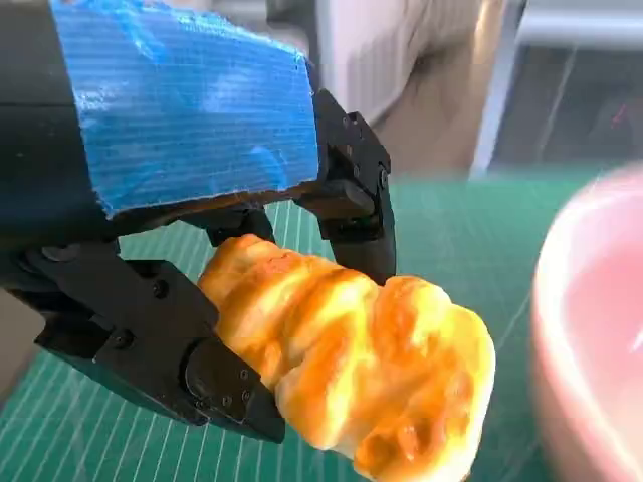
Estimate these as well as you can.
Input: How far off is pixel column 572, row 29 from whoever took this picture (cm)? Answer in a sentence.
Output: It's roughly 65.3 cm from the lens.
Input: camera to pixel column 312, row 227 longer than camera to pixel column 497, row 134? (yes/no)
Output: no
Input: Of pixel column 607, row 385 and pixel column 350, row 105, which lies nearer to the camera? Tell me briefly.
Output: Pixel column 607, row 385, it seems.
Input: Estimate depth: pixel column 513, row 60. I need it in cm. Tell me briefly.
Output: Somewhere near 71.9 cm.
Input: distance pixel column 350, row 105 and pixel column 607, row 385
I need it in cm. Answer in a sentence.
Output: I get 104.8 cm.
